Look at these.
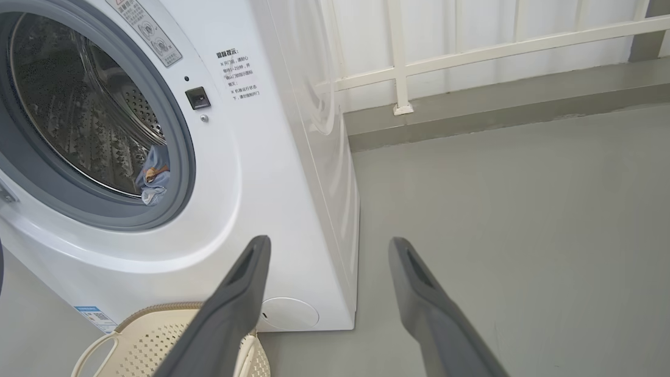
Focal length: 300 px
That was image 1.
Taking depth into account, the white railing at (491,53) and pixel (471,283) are 31.3 inches apart.
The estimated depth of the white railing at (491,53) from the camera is 38.5 inches.
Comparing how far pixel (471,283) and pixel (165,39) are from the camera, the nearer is pixel (165,39).
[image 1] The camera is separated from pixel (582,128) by 34.2 inches.
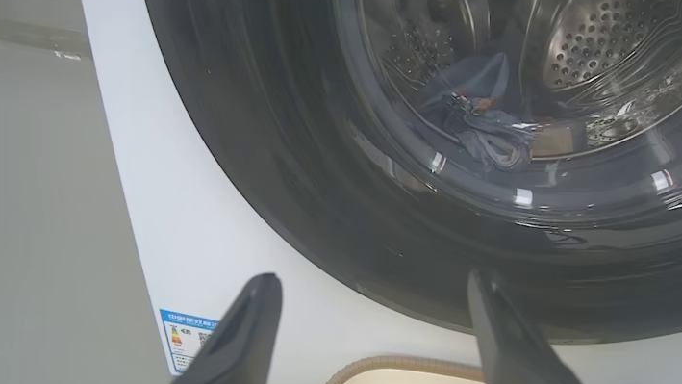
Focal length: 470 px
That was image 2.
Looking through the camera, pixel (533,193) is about 12.8 inches away.
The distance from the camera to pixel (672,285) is 11.3 inches.
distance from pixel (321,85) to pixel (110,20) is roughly 5.1 inches
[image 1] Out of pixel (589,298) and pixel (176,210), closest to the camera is pixel (176,210).
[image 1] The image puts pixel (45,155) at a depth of 16.9 inches.
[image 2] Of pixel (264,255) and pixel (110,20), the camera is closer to pixel (110,20).
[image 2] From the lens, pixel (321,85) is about 11.2 inches away.
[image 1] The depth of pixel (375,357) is 18.3 inches.
